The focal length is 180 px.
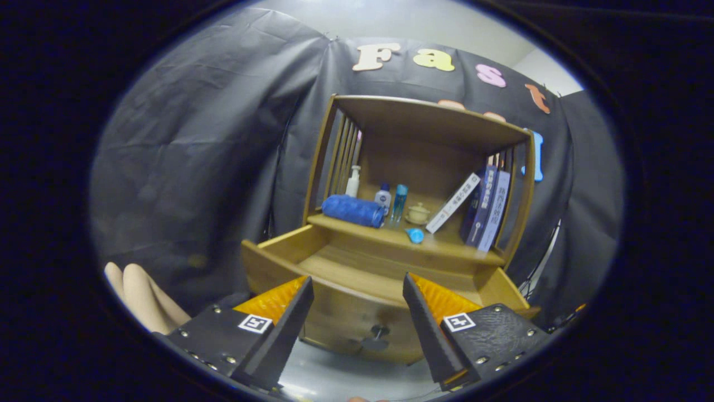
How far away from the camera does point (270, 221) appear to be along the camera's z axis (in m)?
0.790

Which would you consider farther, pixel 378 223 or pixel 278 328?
pixel 378 223

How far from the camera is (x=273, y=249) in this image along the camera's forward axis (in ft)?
1.048

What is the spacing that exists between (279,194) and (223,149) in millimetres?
353

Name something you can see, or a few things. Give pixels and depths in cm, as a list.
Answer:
- counter [390,237]: 42.2 cm

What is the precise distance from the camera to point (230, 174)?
53.9 centimetres

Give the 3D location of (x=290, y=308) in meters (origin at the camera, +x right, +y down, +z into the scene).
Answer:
(-0.042, 0.067, 0.086)

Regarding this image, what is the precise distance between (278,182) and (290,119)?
35.8 centimetres

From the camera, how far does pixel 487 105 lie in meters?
0.619

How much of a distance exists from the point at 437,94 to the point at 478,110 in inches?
9.14

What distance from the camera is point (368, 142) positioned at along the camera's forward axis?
725 mm

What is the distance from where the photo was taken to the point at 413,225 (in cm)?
60.3

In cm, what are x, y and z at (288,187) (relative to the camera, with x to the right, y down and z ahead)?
(-32.6, -10.9, 76.6)

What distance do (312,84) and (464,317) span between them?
112.3 centimetres

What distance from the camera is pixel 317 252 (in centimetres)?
49.0

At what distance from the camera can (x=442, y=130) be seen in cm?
48.6

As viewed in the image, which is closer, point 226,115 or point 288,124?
point 226,115

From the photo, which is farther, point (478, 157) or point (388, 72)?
point (388, 72)
